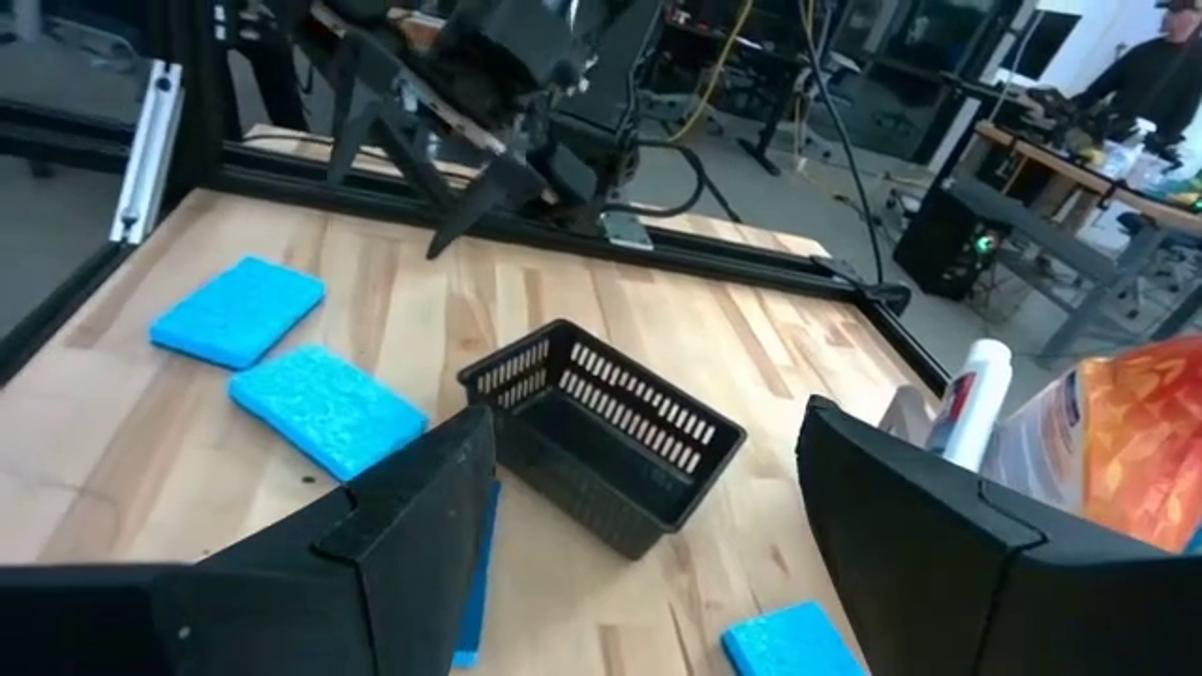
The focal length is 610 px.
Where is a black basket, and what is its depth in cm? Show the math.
Location: (620, 447)
Opposite edges: (539, 491), (636, 362)
Size in the image = √((636 − 539)² + (491 − 362)²) = 161 px
Physical size ≈ 10.8 cm
Distance = focal length × physical size ÷ size in the image = 610 × 10.8 ÷ 161 = 40.9 cm
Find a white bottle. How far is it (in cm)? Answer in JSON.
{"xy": [962, 429], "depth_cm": 39.0}
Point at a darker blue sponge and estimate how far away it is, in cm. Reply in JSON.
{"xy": [331, 410], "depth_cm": 36.3}
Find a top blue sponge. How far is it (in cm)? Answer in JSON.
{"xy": [231, 320], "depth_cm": 40.4}
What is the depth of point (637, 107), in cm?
57.4
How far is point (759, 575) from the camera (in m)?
0.371
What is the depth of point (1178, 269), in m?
3.302
